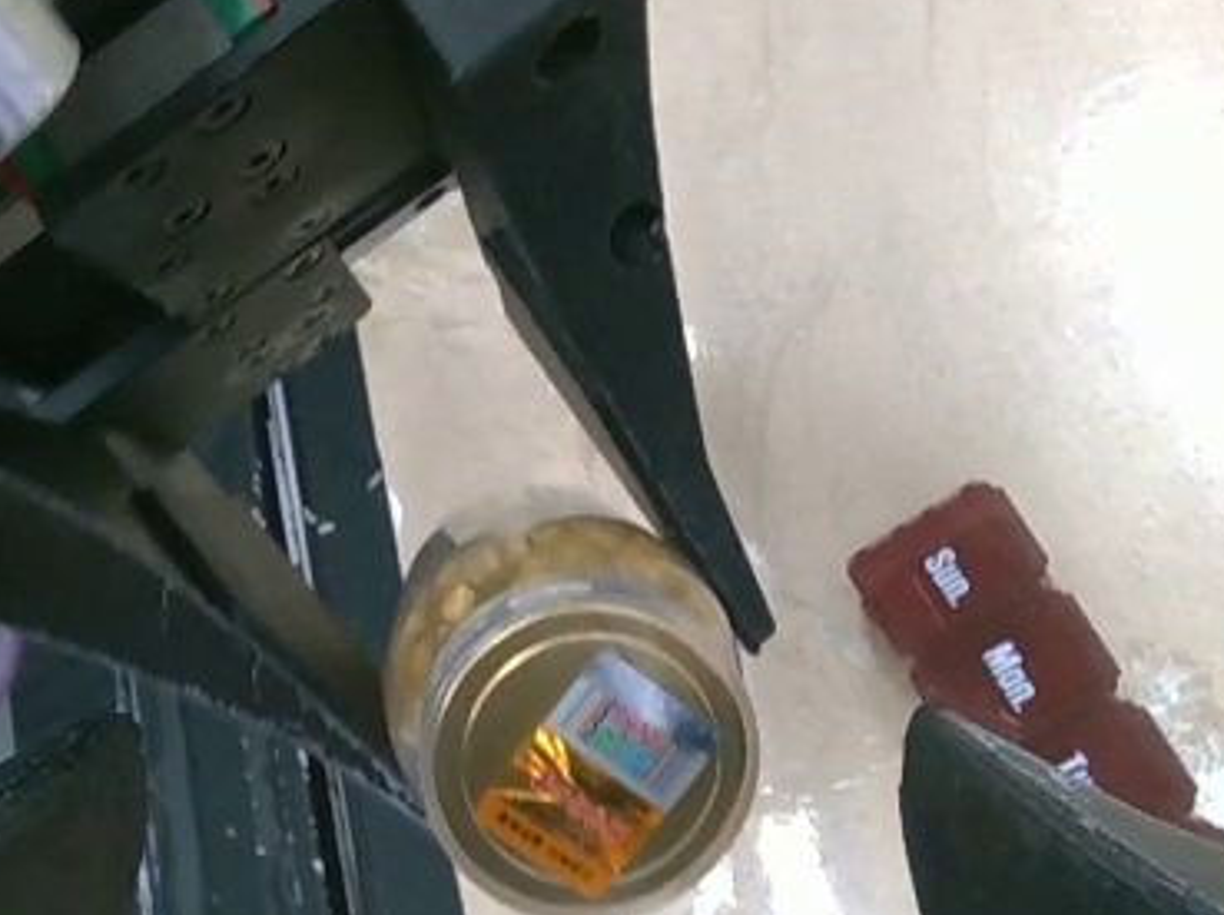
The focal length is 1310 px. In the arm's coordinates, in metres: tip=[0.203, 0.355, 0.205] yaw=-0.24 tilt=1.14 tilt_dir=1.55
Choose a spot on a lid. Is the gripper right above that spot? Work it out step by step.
Lid: pixel (572, 707)
Spot straight below the gripper: (518, 740)
Error right in the image ≈ 0.006 m
Error up in the image ≈ 0.004 m
Image right, in the arm's axes = (cos(yaw), sin(yaw)) = (cos(-0.24), sin(-0.24)) = (0.971, -0.238)
Image up, in the arm's axes = (-sin(yaw), cos(yaw)) = (0.238, 0.971)
Move = error right · image right + error up · image up = 0.006 · (0.971, -0.238) + 0.004 · (0.238, 0.971) = (0.007, 0.002) m
Goal = tip + move = (0.203, 0.355) + (0.007, 0.002) = (0.210, 0.357) m
Length of the move = √(0.007² + 0.002²) = 0.007 m
Lined up (within 0.02 m)? 0.007 < 0.02, so yes
